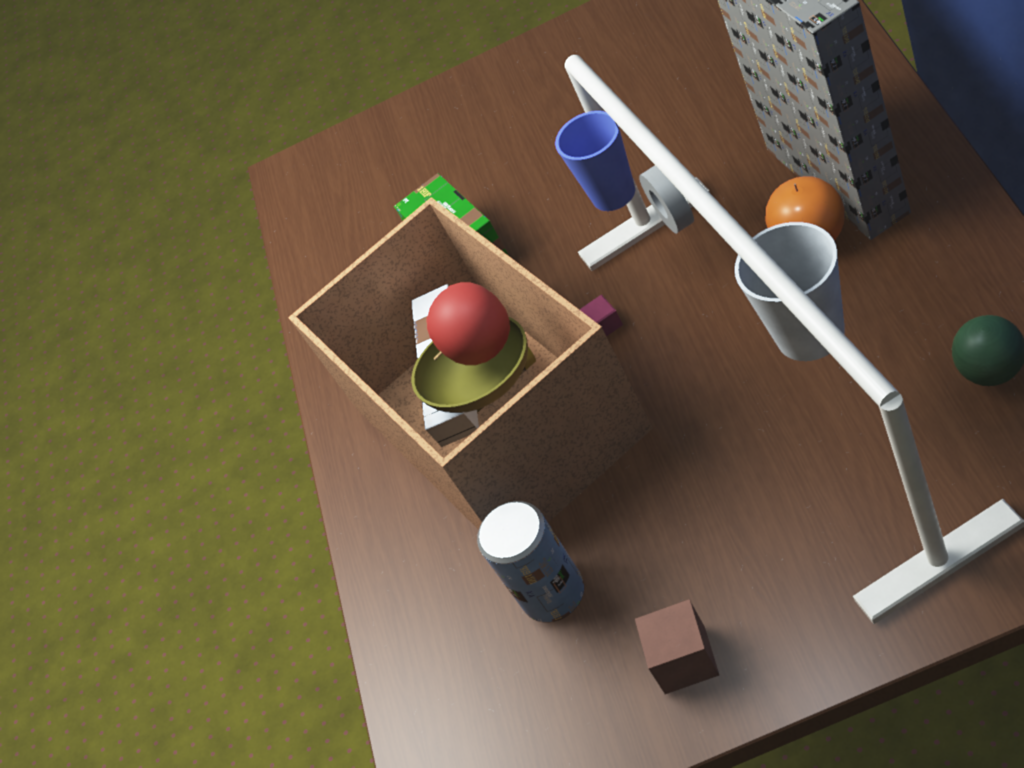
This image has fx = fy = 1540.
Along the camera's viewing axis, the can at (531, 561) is 1.4 metres out.
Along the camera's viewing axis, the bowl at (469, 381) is 1.6 metres out.
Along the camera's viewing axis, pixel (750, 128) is 1.8 metres out.
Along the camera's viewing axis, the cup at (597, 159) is 1.5 metres out.
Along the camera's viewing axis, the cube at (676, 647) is 1.4 metres out.
